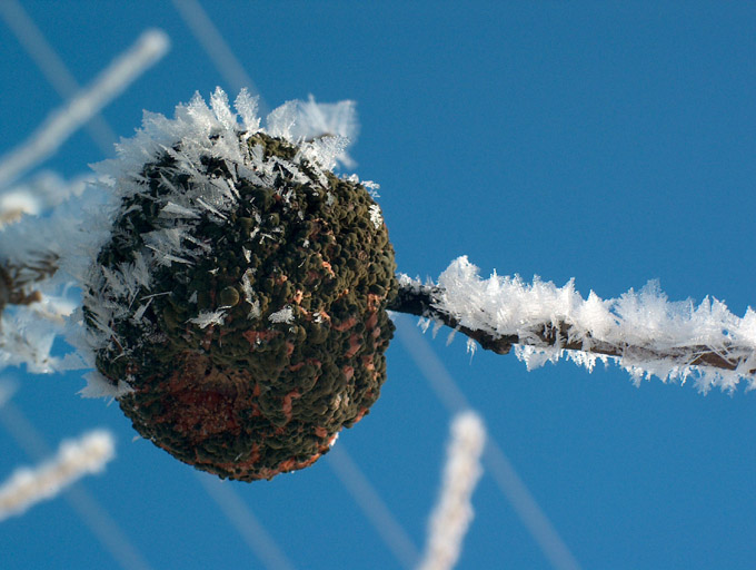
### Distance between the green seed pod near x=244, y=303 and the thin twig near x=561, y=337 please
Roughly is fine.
28 millimetres

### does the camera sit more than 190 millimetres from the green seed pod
no

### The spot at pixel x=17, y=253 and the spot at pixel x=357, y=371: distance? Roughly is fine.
30 millimetres

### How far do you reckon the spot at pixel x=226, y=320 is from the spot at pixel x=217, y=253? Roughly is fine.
5 millimetres

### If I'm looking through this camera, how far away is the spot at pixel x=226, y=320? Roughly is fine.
77 millimetres

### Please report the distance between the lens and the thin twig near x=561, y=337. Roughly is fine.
86 millimetres

